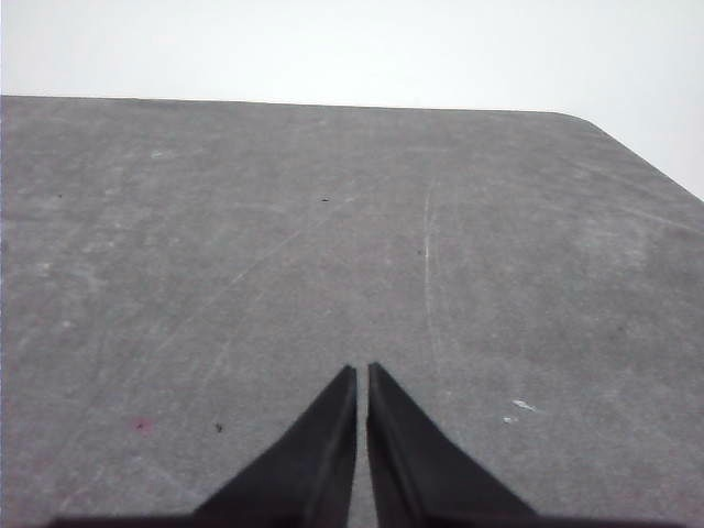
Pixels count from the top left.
**Estimate depth: the surface at 42,399. Use cm. Round it.**
25 cm

**Estimate depth: the surface at 286,356. Use cm. Round it.**
29 cm

**Estimate depth: the surface at 561,162. Use cm. Round it.**
57 cm

**Estimate depth: the surface at 285,224. Use cm. Round it.**
41 cm

**Estimate depth: the surface at 321,375. Use cm. Round it.**
28 cm

**Estimate depth: the surface at 227,19. Use cm. Round it.**
63 cm

**Kindly provide the distance between the surface at 285,224 and the surface at 561,162. Use cm. Round it.**
34 cm

**For this image, determine the depth of the surface at 29,32. Use cm. Round it.**
62 cm

